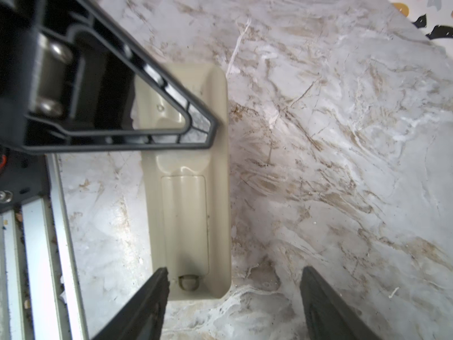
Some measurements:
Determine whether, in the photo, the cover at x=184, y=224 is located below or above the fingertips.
Above
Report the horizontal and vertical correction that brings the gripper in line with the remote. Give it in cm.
Left 2.6 centimetres and up 2.3 centimetres
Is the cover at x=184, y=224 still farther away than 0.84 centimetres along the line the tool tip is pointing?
Yep
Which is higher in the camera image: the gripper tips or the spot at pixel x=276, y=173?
The spot at pixel x=276, y=173
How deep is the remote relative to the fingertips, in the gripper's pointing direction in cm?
2.2 centimetres
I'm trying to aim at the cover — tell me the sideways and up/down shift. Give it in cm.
Left 2.7 centimetres and up 1.5 centimetres
